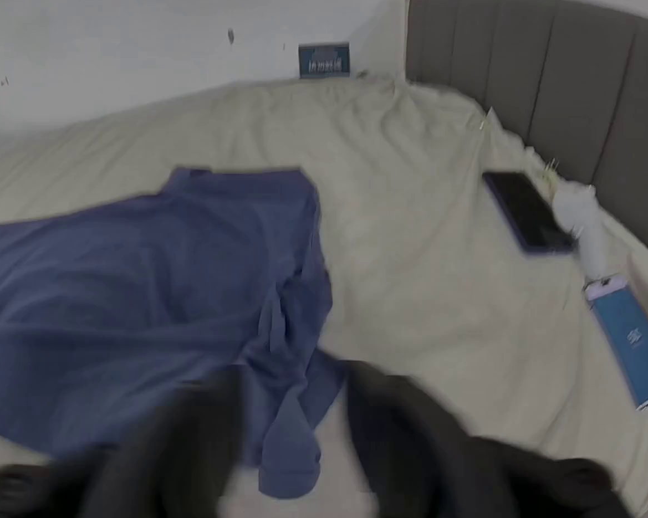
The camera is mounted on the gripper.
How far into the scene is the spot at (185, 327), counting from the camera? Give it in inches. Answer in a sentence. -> The spot at (185, 327) lies at roughly 10.5 in from the camera.
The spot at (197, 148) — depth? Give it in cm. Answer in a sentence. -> The distance from the camera to the spot at (197, 148) is 52.2 cm.
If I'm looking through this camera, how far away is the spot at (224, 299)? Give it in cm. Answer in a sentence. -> The camera sees the spot at (224, 299) at a depth of 29.0 cm.
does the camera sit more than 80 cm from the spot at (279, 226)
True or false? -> false
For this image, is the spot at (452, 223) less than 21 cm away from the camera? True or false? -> false
